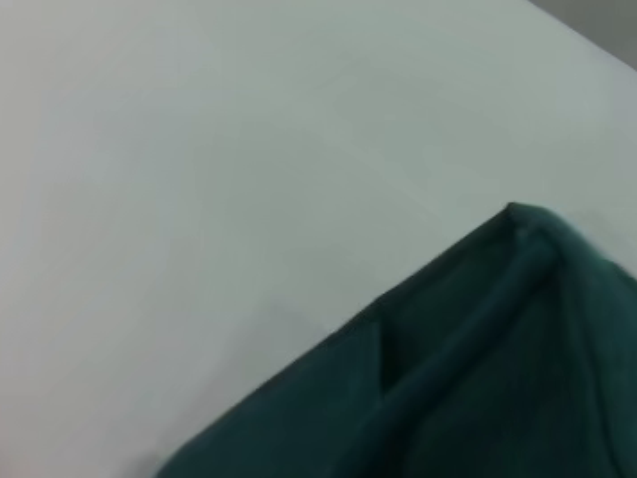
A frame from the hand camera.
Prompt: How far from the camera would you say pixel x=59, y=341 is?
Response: It's roughly 419 millimeters from the lens.

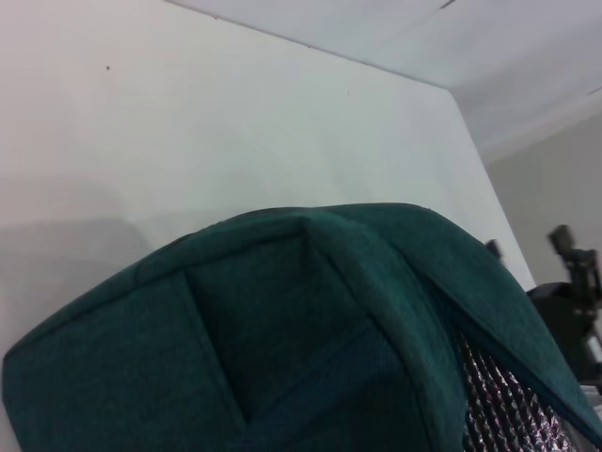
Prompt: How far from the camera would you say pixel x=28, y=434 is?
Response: It's roughly 245 millimeters from the lens.

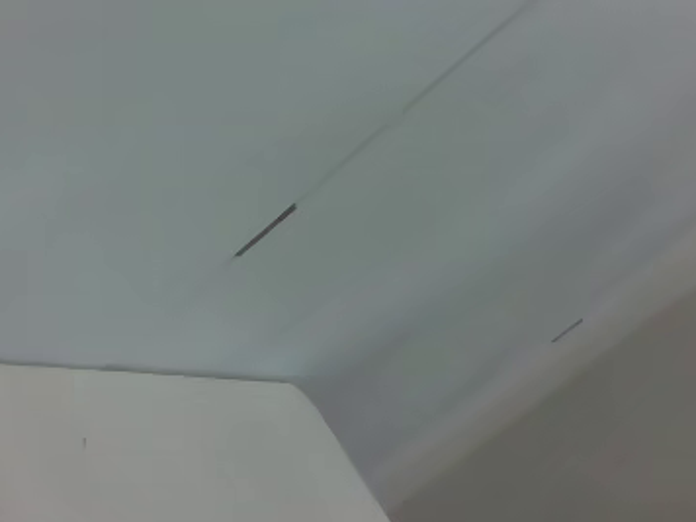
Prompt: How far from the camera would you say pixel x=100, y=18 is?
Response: It's roughly 398 millimeters from the lens.

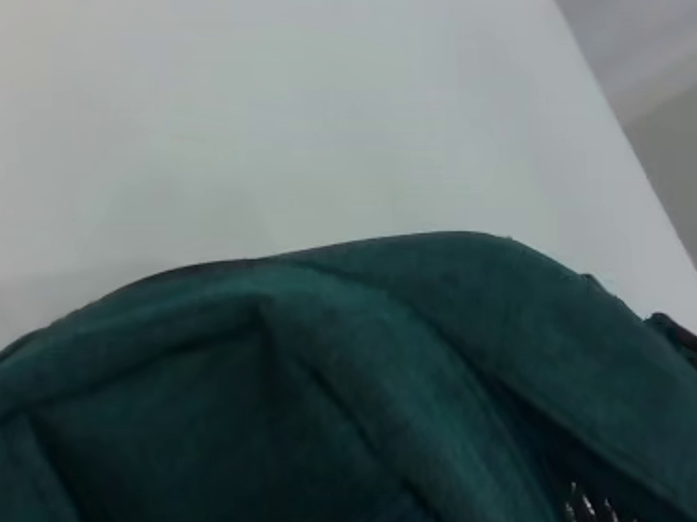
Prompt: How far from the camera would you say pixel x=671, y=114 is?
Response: It's roughly 1578 millimeters from the lens.

